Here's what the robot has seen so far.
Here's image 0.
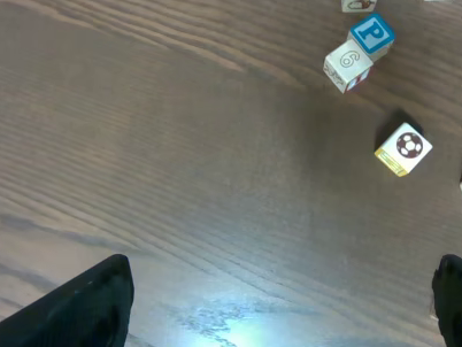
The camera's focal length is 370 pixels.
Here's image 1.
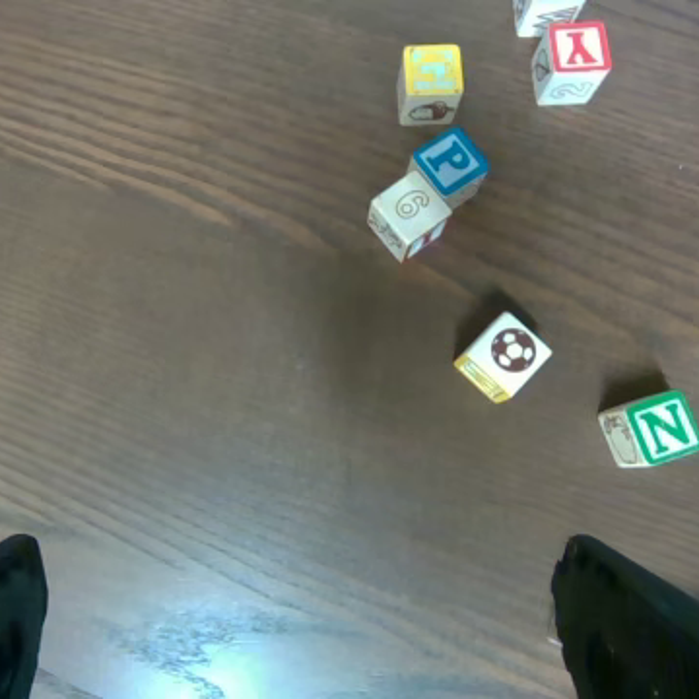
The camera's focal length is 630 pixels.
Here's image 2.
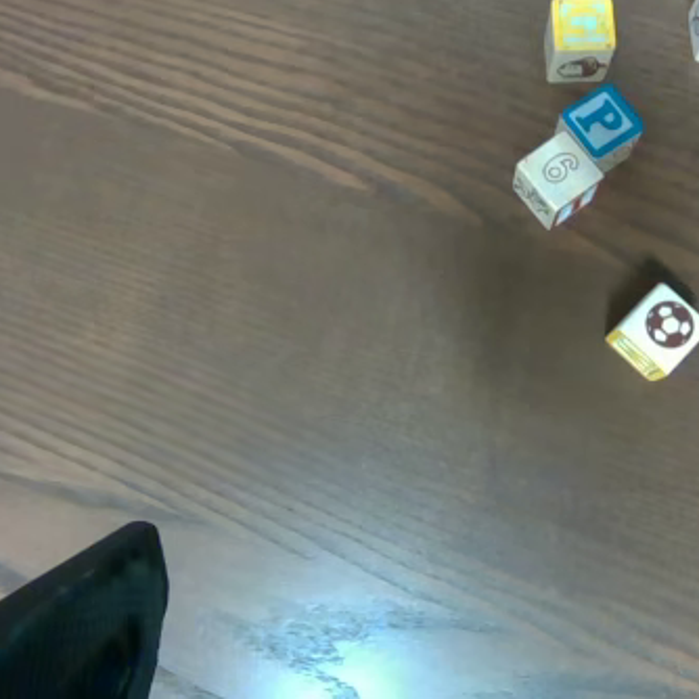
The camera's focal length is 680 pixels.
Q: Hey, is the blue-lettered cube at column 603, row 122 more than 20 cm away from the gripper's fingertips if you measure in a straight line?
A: Yep.
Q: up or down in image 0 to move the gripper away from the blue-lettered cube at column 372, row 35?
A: Down.
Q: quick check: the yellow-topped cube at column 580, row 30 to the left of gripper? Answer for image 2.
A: Nope.
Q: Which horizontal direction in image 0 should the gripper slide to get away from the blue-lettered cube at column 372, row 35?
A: Left.
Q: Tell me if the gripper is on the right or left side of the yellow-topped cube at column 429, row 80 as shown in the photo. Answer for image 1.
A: Left.
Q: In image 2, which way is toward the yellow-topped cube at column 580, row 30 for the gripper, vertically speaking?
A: Up.
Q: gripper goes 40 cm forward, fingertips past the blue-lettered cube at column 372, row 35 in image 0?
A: Yep.
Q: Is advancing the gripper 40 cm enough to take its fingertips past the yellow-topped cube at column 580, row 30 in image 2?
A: Yep.
